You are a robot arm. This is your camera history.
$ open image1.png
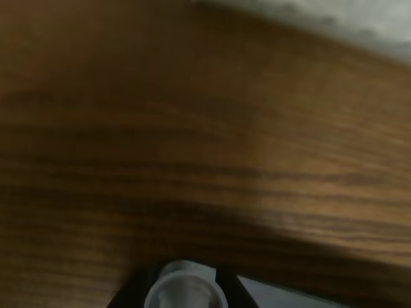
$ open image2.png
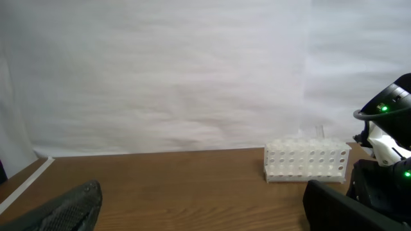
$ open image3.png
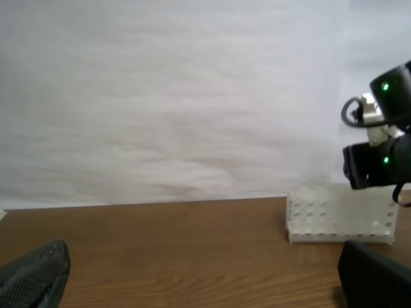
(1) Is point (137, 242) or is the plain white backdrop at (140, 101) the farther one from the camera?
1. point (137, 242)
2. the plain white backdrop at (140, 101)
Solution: 2
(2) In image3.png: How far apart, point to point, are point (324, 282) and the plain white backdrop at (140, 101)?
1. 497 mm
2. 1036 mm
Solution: 1
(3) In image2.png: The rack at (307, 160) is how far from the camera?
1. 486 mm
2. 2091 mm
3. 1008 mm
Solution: 1
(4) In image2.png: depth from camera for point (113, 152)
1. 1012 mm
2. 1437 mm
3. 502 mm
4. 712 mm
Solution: 4
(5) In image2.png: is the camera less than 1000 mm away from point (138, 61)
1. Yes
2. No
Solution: 1
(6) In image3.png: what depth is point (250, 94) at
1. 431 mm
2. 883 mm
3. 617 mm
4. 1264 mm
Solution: 3
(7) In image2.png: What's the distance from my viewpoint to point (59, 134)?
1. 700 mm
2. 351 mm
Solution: 1
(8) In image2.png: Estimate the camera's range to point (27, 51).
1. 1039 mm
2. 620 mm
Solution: 2
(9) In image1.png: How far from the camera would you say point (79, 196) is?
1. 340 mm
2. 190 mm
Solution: 2
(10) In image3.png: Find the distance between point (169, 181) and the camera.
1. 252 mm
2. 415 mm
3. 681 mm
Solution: 3
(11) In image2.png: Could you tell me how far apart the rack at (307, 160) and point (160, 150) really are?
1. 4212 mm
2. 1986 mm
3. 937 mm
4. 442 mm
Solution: 4
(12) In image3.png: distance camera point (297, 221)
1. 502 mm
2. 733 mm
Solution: 1
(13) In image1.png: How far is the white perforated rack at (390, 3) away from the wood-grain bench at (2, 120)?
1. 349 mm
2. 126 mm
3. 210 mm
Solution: 3
